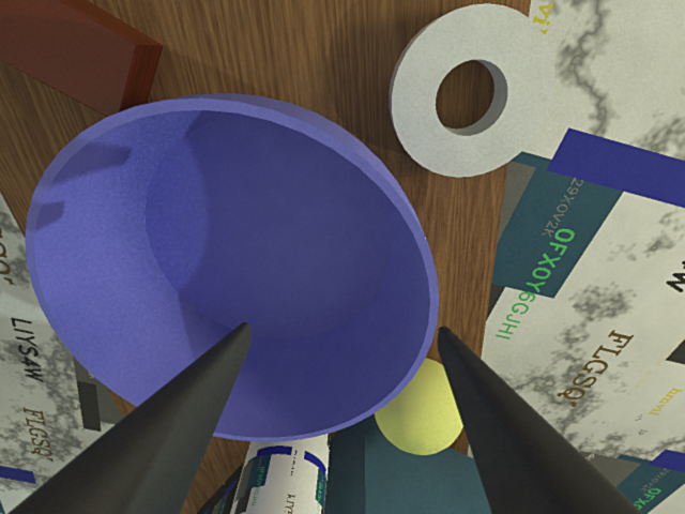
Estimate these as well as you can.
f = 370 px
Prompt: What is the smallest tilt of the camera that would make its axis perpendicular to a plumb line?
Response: 61°

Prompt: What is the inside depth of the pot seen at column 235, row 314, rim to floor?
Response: 6.9 cm

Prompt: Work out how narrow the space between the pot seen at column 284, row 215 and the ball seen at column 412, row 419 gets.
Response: 2.4 cm

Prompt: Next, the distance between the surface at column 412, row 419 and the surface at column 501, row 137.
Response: 16.2 cm

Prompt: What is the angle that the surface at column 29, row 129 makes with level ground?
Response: 0°

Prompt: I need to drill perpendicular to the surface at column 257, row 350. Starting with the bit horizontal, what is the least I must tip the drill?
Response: 18°

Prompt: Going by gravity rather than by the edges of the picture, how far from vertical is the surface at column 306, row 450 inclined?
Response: 0°

